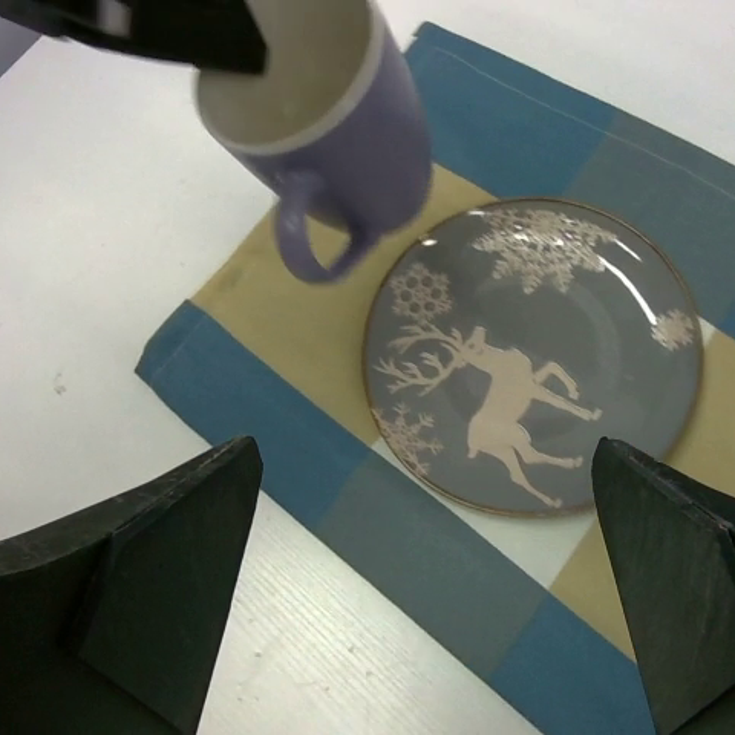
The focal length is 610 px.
The true width of the plate is 21.0 cm.
distance from the handle seen at column 302, row 184 to the plate seen at column 535, row 329 is roughly 21.1 cm
Looking through the camera, the plate is about 39.8 cm away.
